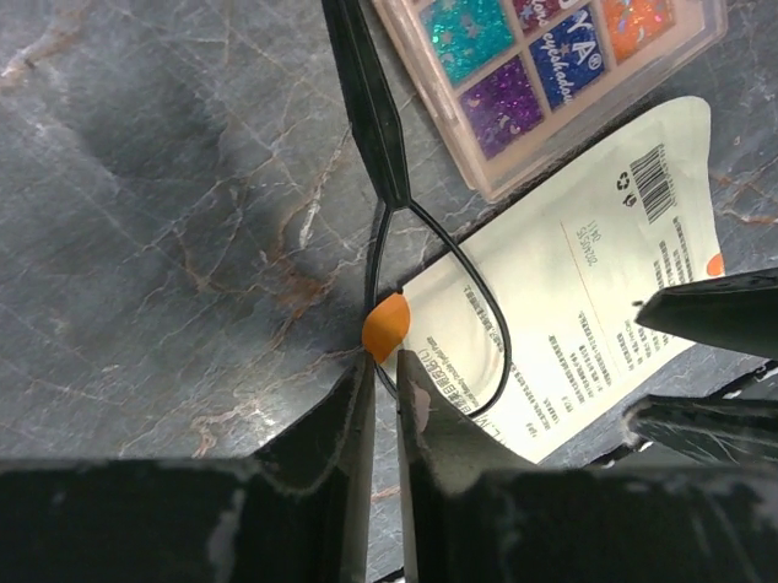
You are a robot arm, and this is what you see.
TCP lateral offset to the multicolour palette: right by 3 centimetres
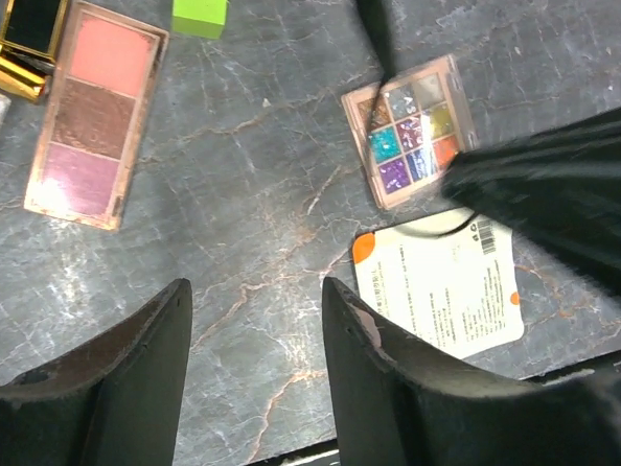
TCP lateral offset to the multicolour palette at (421, 124): right by 10 centimetres
